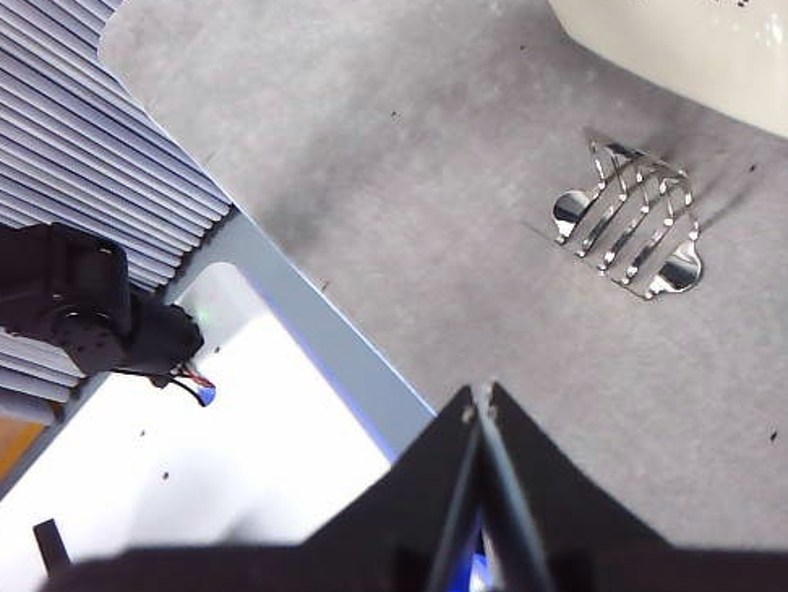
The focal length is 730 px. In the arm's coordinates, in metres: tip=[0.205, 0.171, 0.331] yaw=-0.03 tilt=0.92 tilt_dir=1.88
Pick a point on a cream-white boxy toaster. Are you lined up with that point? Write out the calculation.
Cream-white boxy toaster: at (787, 2)
Spot straight below the gripper: (717, 579)
Offset right in the picture ≈ 0.078 m
Offset up in the picture ≈ 0.219 m
Picture right, in the arm's axes = (cos(yaw), sin(yaw)) = (cos(-0.03), sin(-0.03)) = (1.000, -0.030)
Picture up, in the arm's axes = (-sin(yaw), cos(yaw)) = (0.030, 1.000)
Move = offset right × picture right + offset up × picture up = 0.078 × (1.000, -0.030) + 0.219 × (0.030, 1.000) = (0.085, 0.217) m
New position = tip + move = (0.205, 0.171) + (0.085, 0.217) = (0.290, 0.388) m
Length of the move = √(0.085² + 0.217²) = 0.233 m
Lined up (within 0.02 m)? 0.233 ≥ 0.02, so no
